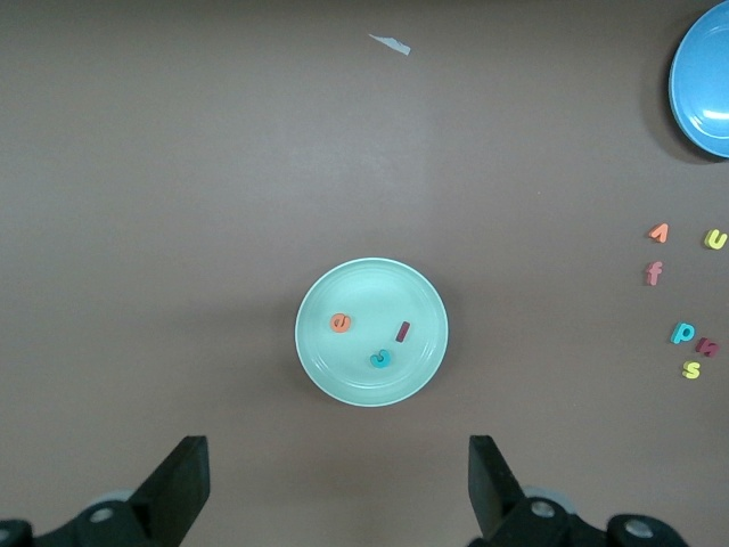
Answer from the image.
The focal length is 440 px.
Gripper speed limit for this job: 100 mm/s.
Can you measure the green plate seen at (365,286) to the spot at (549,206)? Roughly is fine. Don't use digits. Two hundred sixty-nine millimetres.
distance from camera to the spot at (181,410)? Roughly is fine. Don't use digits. Five hundred ninety-three millimetres.
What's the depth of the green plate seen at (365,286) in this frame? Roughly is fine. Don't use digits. Five hundred eighty-two millimetres.
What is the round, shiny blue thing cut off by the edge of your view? A blue plate or bowl
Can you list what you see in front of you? I see a mint green plate, part of a blue dish, several colourful letters, a small pale scrap and two black gripper fingers.
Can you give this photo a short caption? Colourful letter pieces lie scattered on a plain surface and on a round dish between two dark gripper fingers.
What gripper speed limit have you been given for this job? The gripper speed limit is 100 mm/s.
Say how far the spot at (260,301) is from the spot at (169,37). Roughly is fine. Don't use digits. Three hundred forty-two millimetres.
